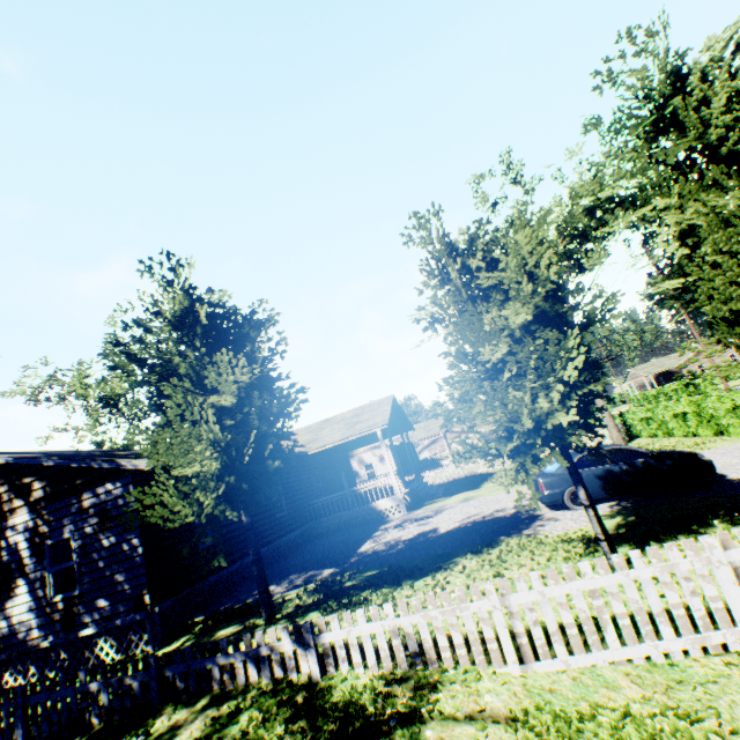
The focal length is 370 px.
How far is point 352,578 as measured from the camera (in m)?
9.28

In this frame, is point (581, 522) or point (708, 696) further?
point (581, 522)

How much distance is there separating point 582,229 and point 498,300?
26.2 m

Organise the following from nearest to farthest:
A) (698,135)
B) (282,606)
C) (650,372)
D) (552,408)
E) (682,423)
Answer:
(552,408) < (698,135) < (282,606) < (682,423) < (650,372)

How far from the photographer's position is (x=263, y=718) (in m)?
4.71

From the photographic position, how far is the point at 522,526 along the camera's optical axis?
35.0 feet

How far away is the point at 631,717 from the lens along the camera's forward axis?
3816 mm

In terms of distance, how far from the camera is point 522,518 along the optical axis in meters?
11.6

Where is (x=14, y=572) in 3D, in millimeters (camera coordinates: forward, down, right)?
(10422, 5716, -10015)

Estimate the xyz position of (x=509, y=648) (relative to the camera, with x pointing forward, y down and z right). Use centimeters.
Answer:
(476, 358, 179)

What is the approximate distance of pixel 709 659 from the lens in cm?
431

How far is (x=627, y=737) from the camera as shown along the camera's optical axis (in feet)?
11.9

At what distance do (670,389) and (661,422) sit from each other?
3642 centimetres

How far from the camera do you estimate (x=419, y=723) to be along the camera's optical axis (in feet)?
13.7

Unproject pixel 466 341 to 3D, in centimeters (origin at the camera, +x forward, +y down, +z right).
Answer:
(608, -47, 159)

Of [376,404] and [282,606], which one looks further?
[376,404]

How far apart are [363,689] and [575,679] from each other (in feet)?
8.68

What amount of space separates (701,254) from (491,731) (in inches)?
325

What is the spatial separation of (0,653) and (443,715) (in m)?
12.8

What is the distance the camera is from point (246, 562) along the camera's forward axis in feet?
43.9

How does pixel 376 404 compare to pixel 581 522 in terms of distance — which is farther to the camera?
pixel 376 404

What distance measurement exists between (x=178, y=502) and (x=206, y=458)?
106 centimetres

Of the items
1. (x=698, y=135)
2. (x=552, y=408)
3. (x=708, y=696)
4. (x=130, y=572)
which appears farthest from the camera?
(x=130, y=572)
